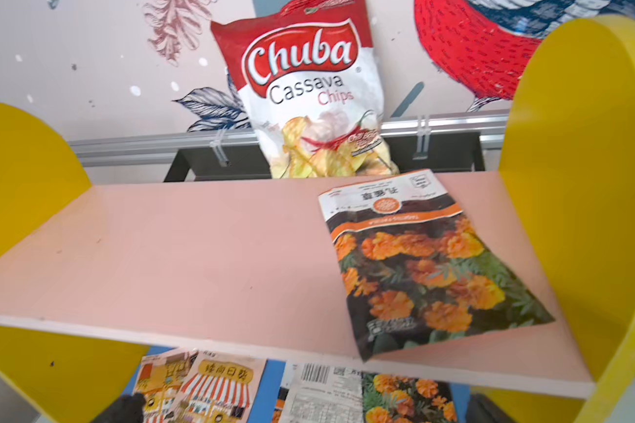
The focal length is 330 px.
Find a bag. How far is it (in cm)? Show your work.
Position in the image: (298, 55)
Edges: (286, 4), (318, 176)
Apparent size = sqrt((318 - 286)**2 + (176 - 4)**2) = 175 px
Actual size ~ 19.0 cm
Depth = focal length * actual size / apparent size = 330 * 19.0 / 175 = 35.8 cm
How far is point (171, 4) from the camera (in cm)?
43.8
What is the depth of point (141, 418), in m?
0.098
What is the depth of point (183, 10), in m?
0.439
